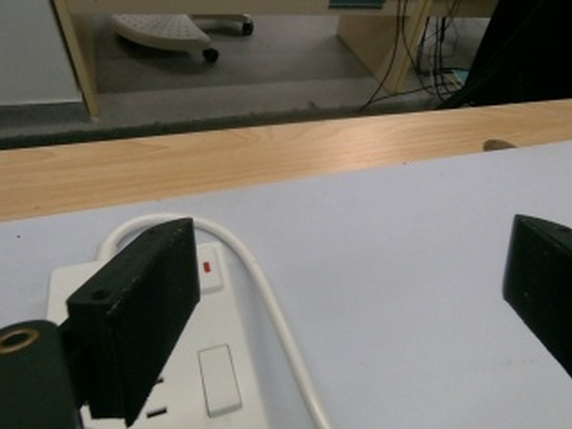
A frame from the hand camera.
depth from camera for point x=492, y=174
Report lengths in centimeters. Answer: Approx. 33.5 cm.
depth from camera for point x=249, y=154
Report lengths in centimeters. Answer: Approx. 34.7 cm.
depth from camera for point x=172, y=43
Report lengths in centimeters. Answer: Approx. 153.6 cm.
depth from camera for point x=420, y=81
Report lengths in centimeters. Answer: Approx. 171.8 cm.
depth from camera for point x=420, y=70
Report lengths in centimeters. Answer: Approx. 178.5 cm.
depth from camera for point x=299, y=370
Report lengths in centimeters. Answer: Approx. 18.1 cm.
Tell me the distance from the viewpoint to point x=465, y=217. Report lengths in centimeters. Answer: Approx. 29.5 cm.
